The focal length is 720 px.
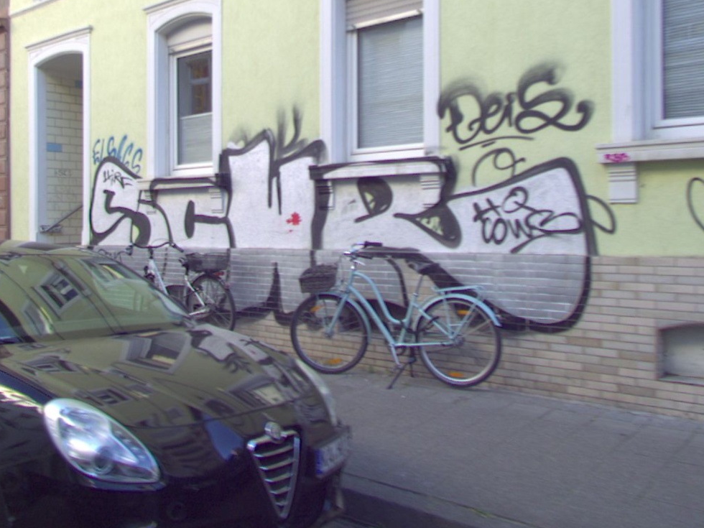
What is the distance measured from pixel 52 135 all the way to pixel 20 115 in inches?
22.3

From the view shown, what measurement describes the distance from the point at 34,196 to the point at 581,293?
311 inches

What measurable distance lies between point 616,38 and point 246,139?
3770 millimetres

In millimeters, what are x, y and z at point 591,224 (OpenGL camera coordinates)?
(1741, 288, -5394)

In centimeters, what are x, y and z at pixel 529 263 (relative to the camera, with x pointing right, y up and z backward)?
(135, 1, -564)

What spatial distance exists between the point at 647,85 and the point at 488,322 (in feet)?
6.78

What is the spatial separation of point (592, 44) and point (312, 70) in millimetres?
2668

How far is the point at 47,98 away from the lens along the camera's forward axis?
399 inches

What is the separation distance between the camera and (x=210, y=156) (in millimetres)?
8303

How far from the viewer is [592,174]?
17.7ft

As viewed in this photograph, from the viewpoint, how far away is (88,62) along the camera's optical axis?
9.13 metres

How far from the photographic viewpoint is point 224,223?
7742 mm

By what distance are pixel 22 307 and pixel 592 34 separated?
4751 millimetres

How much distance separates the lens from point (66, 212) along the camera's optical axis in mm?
10457

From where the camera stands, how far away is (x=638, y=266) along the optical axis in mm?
5196

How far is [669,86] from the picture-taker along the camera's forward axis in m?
5.32

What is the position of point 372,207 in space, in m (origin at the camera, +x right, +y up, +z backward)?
(0.18, 0.50, -6.53)

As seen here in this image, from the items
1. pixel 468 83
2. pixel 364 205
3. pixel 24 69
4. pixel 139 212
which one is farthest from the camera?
pixel 24 69

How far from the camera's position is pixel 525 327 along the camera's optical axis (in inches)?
225

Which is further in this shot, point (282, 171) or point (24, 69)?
point (24, 69)

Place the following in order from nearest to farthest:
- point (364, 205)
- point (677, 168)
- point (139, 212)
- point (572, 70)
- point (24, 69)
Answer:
point (677, 168)
point (572, 70)
point (364, 205)
point (139, 212)
point (24, 69)

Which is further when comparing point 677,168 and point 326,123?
point 326,123

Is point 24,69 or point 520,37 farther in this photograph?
point 24,69
